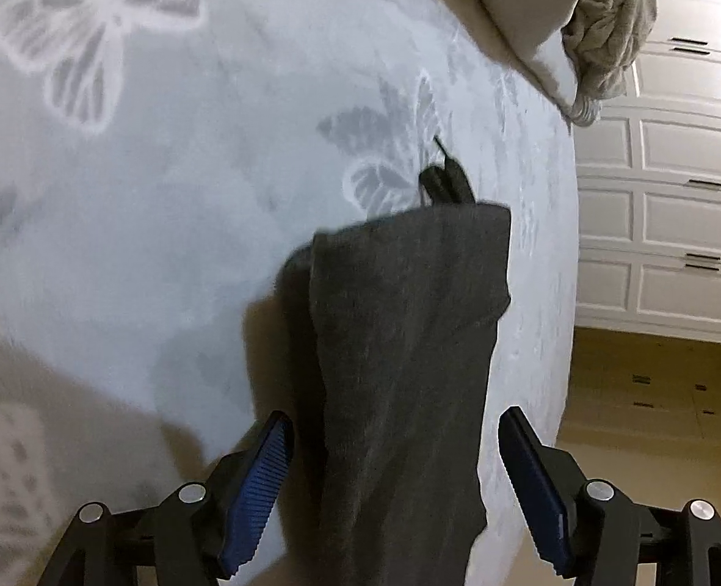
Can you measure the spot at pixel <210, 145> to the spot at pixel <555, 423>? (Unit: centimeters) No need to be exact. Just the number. 132
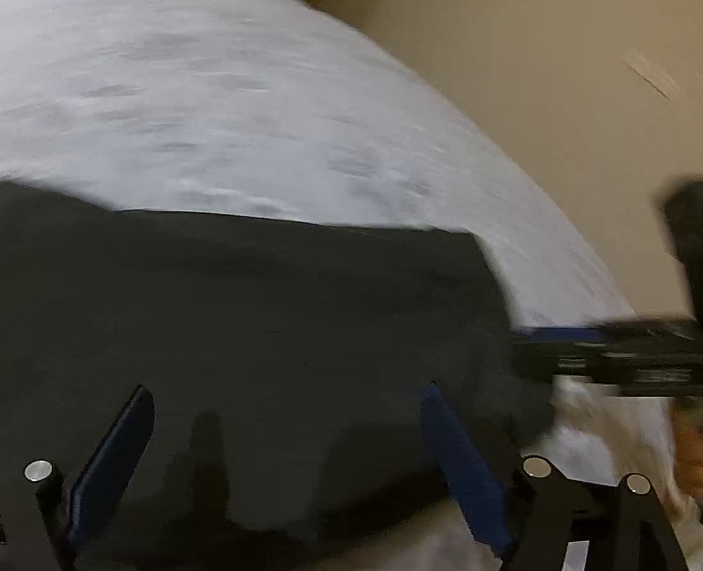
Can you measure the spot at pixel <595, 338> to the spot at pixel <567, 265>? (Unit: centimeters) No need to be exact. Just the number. 28
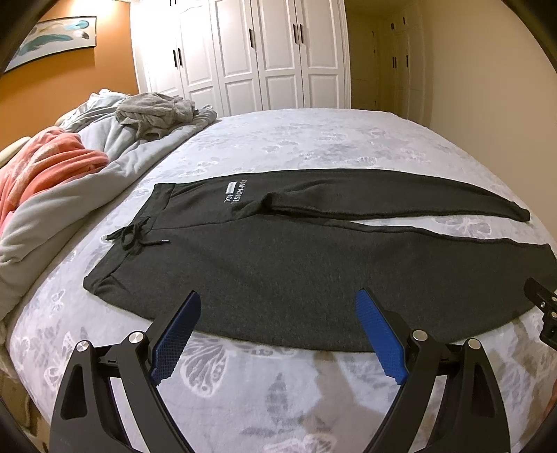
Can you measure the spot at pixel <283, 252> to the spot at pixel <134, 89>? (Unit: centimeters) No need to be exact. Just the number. 250
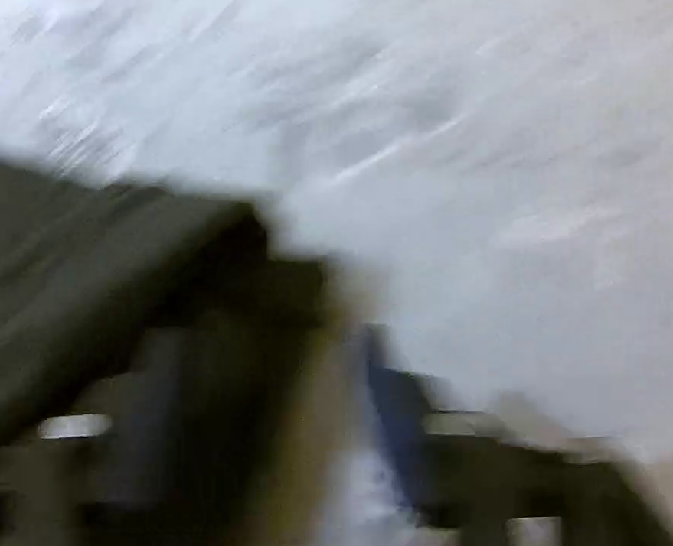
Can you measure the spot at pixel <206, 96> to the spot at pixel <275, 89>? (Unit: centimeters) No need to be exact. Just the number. 4
